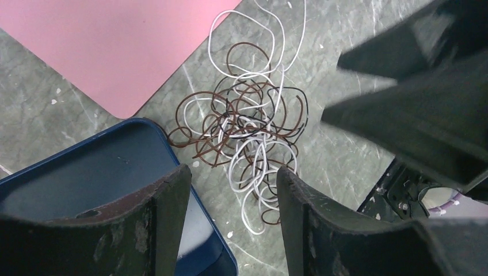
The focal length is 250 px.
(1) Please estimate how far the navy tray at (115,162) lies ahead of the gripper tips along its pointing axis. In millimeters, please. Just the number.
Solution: 56
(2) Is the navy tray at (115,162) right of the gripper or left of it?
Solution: left
